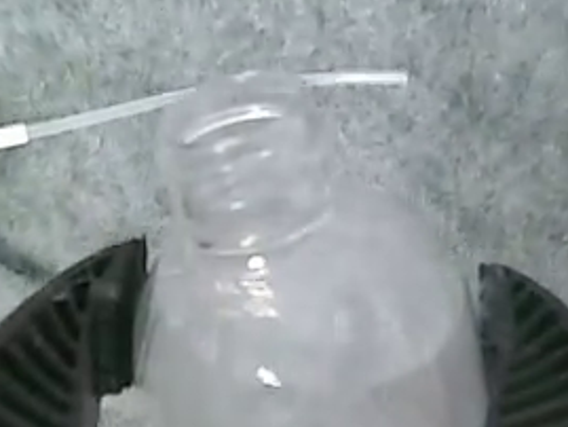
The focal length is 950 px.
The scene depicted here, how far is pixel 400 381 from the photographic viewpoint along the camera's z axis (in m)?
0.126

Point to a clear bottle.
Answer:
[307,360]

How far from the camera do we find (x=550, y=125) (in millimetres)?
231

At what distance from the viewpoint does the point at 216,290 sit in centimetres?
12.8

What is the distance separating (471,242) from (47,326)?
138mm

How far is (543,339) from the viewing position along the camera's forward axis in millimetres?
115

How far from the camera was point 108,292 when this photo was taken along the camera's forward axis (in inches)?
4.81

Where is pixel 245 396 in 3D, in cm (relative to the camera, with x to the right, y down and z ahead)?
(-0.5, 2.4, 12.8)

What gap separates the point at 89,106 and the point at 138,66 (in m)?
0.015

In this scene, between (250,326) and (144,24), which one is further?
(144,24)

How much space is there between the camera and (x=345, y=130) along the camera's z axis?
226 millimetres

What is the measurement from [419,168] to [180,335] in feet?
0.372

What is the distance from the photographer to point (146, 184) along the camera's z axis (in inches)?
8.76

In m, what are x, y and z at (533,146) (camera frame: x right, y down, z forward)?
(0.061, -0.016, 0.231)

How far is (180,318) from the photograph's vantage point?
0.129 m

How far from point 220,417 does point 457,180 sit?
117 mm

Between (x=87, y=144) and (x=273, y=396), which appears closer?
(x=273, y=396)
